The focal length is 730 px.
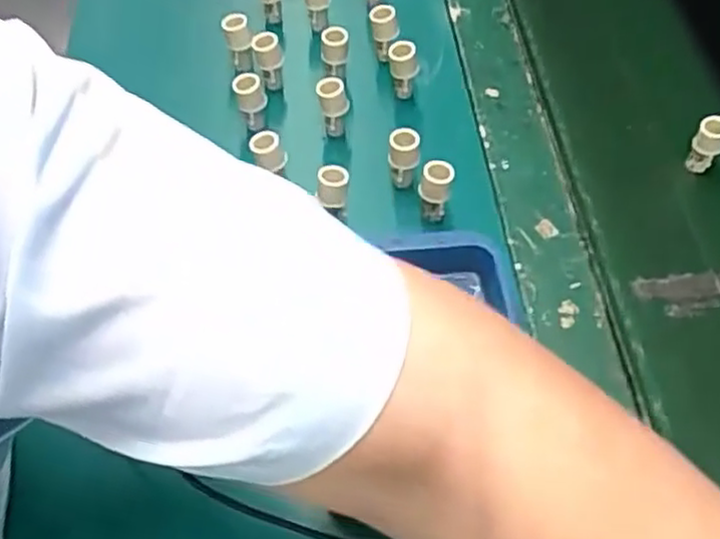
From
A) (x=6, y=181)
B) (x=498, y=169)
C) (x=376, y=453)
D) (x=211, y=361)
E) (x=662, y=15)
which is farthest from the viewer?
(x=662, y=15)

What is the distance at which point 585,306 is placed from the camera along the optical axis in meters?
0.451

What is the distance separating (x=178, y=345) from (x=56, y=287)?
0.034 m

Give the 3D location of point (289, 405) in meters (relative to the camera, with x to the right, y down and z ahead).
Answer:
(-0.020, 0.038, 0.201)

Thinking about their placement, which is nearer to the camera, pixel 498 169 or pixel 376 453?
pixel 376 453

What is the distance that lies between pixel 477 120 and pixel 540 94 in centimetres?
5.6

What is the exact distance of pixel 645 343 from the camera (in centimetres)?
44.8

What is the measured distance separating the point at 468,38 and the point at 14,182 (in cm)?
47.6

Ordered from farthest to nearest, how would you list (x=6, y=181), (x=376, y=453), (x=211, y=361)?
(x=376, y=453)
(x=211, y=361)
(x=6, y=181)

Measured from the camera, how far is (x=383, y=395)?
0.682ft

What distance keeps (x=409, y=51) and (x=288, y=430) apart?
1.197 ft

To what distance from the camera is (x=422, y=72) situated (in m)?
0.557

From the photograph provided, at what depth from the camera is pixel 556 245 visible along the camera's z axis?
47.1 centimetres

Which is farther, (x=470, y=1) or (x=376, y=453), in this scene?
(x=470, y=1)

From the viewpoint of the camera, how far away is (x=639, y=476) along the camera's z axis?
0.728 ft

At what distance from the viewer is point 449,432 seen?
20.8cm

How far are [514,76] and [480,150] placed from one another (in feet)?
0.296

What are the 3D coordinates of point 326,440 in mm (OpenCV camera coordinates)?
(-10, 49, 209)

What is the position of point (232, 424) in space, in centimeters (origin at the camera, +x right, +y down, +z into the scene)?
(-3.5, 4.3, 20.1)

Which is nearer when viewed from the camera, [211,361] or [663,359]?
[211,361]

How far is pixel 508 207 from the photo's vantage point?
1.607ft

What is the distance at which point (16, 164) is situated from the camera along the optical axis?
16.8 centimetres

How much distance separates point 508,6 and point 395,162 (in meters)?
0.205
